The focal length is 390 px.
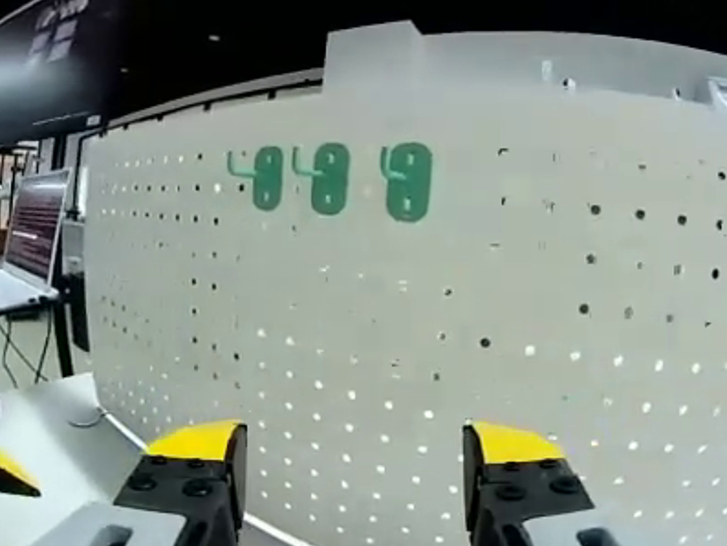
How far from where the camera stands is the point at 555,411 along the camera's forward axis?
19.0cm

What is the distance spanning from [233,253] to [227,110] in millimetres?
113

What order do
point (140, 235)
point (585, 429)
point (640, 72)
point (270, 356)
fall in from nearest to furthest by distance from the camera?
1. point (585, 429)
2. point (270, 356)
3. point (140, 235)
4. point (640, 72)

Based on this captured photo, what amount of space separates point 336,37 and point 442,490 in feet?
10.712

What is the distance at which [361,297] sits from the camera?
0.771 feet

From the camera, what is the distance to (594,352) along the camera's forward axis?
0.585ft

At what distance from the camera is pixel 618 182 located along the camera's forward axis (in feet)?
0.541

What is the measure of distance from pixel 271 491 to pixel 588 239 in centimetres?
30.5

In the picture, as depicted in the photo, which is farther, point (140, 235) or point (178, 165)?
point (140, 235)

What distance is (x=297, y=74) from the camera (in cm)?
337.0

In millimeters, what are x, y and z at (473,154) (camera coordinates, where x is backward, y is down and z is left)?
(-197, -63, -60)

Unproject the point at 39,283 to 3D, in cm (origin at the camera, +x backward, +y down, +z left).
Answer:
(-56.9, 3.4, 64.0)

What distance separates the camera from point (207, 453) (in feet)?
0.259

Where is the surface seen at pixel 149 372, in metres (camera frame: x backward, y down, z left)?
(-0.352, 0.109, 0.222)

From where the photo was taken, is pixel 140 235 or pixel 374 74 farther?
pixel 374 74

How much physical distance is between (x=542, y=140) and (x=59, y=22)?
0.860m

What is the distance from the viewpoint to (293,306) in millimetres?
258

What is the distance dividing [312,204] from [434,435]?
0.542 feet

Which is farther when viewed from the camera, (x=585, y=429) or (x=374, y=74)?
(x=374, y=74)

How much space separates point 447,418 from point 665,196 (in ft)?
0.577

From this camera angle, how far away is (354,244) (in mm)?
234

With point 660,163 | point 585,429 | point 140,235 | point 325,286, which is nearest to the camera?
point 660,163

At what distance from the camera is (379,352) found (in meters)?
0.234
